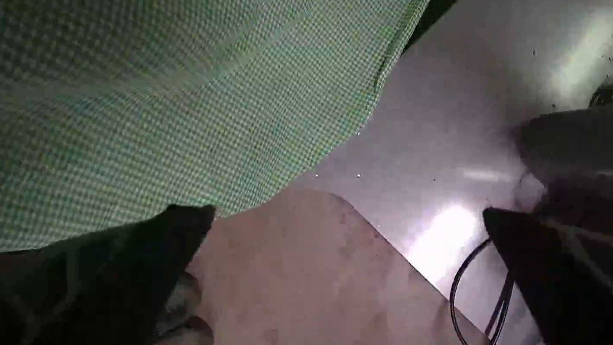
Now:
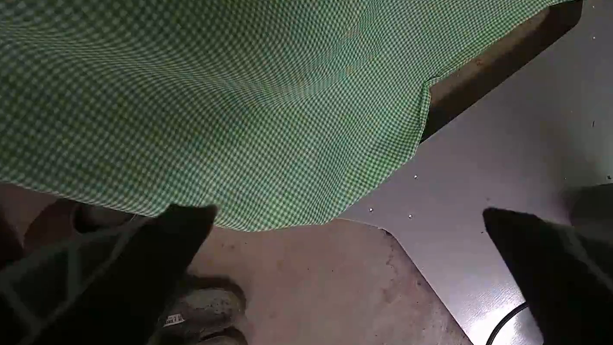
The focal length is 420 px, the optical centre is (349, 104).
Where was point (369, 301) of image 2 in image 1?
[328, 263]
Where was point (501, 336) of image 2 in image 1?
[465, 279]
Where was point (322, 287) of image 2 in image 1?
[278, 258]
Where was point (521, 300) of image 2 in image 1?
[479, 240]
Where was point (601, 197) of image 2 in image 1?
[548, 130]
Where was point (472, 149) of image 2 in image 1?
[414, 95]
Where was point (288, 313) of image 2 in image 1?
[247, 290]
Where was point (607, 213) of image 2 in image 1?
[557, 146]
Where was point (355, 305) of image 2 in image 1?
[315, 269]
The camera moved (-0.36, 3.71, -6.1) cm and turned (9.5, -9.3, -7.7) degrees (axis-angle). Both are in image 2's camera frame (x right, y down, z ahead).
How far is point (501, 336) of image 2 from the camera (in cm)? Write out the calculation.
Match in image 1: (465, 279)
Lens distortion: too large to triangulate
Estimated depth ≈ 56.9 cm
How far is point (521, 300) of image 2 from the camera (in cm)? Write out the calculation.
Match in image 1: (479, 240)
Lens distortion: too large to triangulate
Estimated depth ≈ 58.3 cm
